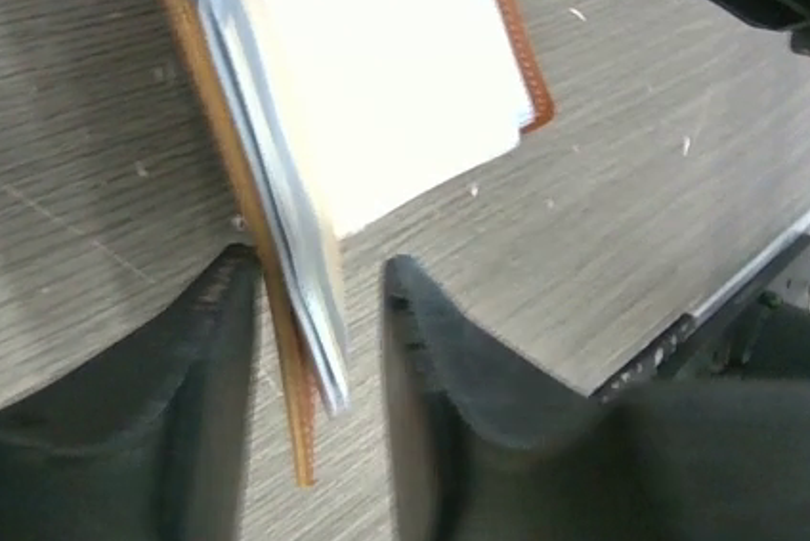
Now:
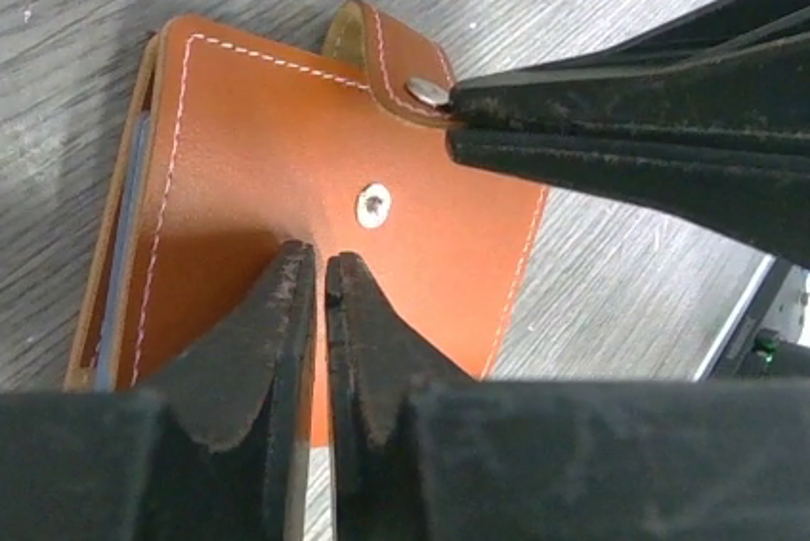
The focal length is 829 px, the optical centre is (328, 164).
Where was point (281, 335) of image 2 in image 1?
on the gripper
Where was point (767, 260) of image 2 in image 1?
[779, 240]
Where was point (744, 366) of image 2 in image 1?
[746, 318]
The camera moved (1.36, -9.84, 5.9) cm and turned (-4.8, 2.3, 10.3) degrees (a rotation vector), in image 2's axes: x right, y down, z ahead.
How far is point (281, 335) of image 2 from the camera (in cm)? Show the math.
Match in image 1: it moves with the camera, so can't triangulate
Depth ~ 9.8 cm
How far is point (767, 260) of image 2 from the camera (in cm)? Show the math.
Match in image 1: (779, 240)
Lens distortion: small
Corrected for the turn = (779, 240) rotated by (4.8, -2.3, -10.3) degrees = (737, 93)
Disparity in y = 93 - 260 = -167 px
Pixels from centre = 93 - 164 = -71 px
Depth = (focal length * move down - pixels from centre * move ahead) / disparity = (829 * (-9.84) - (-71) * 5.9) / (-167) = (-8157.36 - (-418.9)) / (-167) = -7738.46 / (-167) = 46.3 cm
